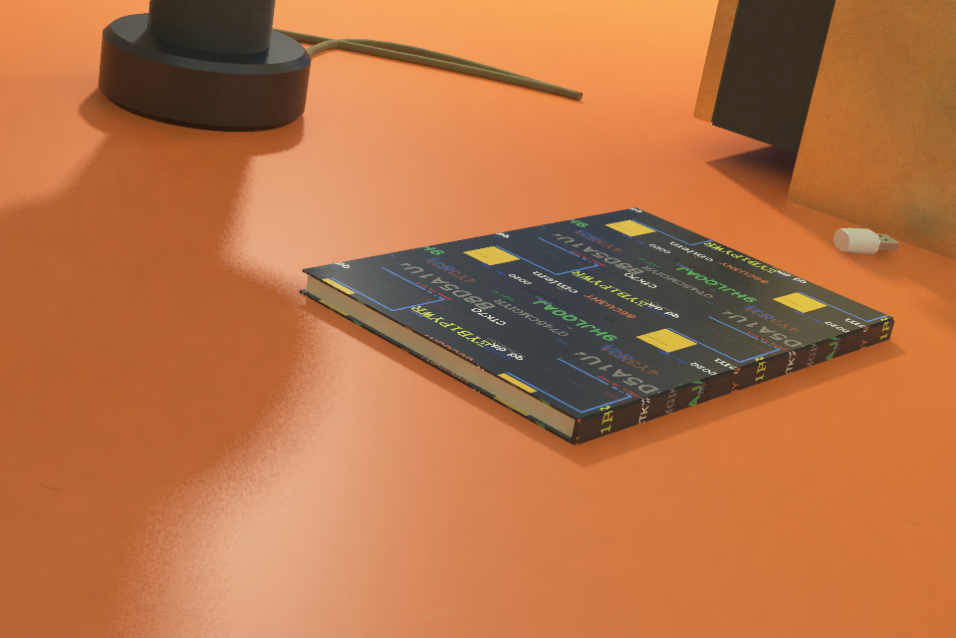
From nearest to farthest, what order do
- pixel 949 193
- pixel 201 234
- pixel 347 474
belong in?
pixel 347 474 → pixel 201 234 → pixel 949 193

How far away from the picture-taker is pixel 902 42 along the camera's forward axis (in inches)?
32.53

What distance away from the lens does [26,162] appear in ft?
2.400

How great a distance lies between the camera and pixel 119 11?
3.367 ft

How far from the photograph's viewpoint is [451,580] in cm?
46.3

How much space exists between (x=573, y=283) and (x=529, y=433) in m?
0.129

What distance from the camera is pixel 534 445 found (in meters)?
0.552

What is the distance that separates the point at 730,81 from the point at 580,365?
372 millimetres

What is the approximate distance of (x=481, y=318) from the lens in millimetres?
623

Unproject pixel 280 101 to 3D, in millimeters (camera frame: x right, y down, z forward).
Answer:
(-100, -110, 835)

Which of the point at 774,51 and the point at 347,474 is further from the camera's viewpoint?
the point at 774,51

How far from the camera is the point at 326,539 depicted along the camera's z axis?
0.472 m

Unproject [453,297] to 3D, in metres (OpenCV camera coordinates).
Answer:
(-0.009, -0.008, 0.639)

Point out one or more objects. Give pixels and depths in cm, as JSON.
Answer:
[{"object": "book", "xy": [597, 318], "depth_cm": 64.4}]

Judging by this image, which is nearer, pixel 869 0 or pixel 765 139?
pixel 869 0

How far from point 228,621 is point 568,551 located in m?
0.112

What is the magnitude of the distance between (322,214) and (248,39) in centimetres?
14.6

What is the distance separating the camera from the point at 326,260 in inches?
26.81
